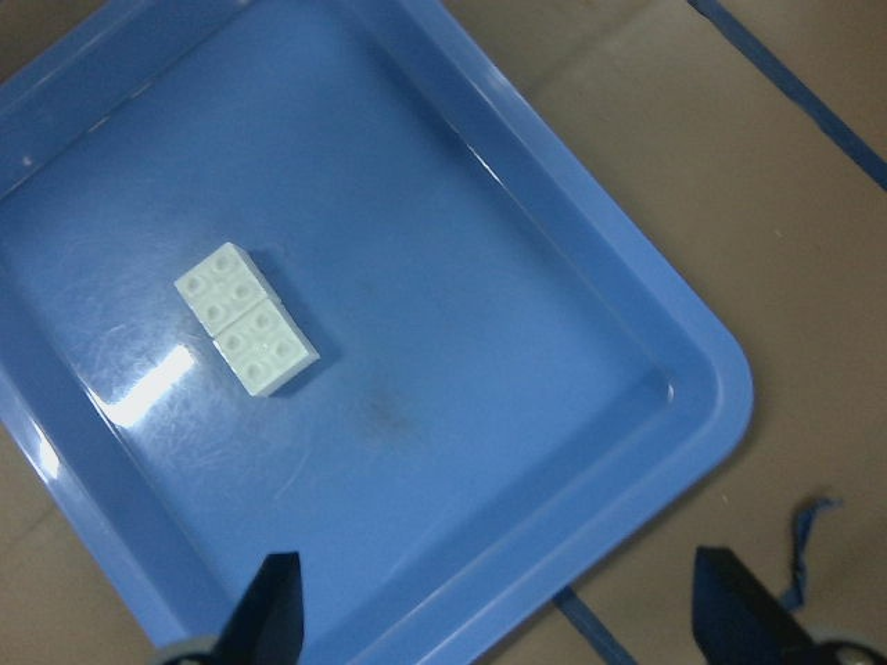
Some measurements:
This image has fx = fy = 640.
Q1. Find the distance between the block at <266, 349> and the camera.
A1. 28.6 cm

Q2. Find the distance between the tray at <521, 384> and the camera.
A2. 29.4 cm

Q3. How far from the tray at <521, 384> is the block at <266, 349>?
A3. 11.6 cm

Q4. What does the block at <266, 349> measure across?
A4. 3.4 cm

